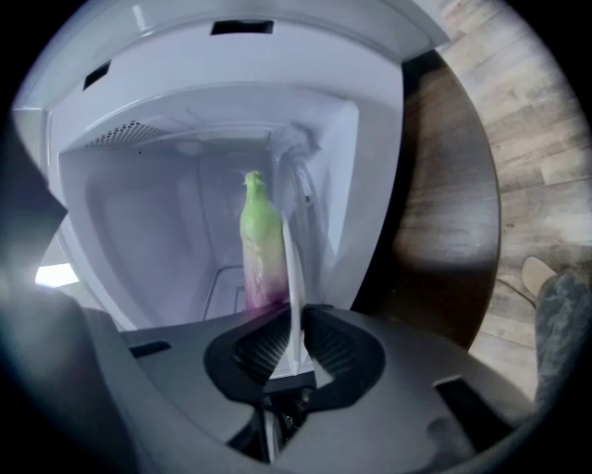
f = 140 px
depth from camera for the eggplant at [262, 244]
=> 100 mm
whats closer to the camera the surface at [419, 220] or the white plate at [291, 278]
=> the surface at [419, 220]
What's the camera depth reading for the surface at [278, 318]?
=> 81 mm
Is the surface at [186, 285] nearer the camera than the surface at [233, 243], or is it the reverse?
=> the surface at [186, 285]
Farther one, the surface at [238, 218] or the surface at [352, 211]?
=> the surface at [238, 218]
